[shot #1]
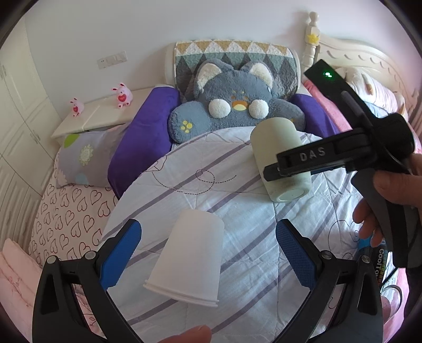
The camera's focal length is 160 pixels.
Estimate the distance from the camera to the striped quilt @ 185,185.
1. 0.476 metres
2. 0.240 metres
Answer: 2.
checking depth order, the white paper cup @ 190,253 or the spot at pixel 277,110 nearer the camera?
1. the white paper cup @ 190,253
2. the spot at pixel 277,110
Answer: 1.
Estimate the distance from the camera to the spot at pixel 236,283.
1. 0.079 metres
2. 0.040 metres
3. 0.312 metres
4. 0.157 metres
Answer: 4.
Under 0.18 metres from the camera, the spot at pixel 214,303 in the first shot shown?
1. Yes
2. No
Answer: 1.
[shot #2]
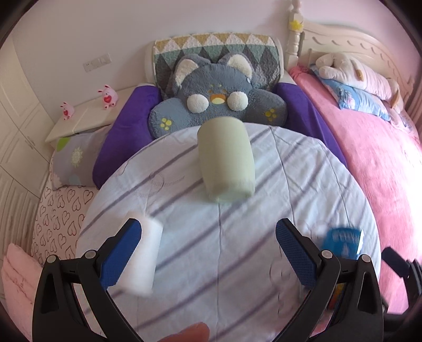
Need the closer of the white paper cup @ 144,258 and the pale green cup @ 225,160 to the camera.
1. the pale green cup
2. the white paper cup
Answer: 2.
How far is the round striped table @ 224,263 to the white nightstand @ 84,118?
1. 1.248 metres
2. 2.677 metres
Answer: 1.
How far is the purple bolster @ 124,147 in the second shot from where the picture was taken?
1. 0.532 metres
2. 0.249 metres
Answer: 1.
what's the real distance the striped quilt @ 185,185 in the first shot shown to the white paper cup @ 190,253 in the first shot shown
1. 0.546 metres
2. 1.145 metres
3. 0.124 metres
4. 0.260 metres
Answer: 3.
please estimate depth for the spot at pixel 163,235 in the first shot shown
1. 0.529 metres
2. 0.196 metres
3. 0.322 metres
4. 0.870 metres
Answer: 2.
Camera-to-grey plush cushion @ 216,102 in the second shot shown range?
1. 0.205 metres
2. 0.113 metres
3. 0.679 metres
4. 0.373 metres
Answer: 3.
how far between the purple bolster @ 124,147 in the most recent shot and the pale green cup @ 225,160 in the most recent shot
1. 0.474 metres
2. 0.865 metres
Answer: 1.
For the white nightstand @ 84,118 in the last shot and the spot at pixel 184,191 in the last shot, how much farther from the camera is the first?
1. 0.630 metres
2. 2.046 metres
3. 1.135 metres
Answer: 1.
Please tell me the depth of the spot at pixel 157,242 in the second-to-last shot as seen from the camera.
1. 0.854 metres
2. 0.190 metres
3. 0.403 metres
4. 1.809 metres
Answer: 2.
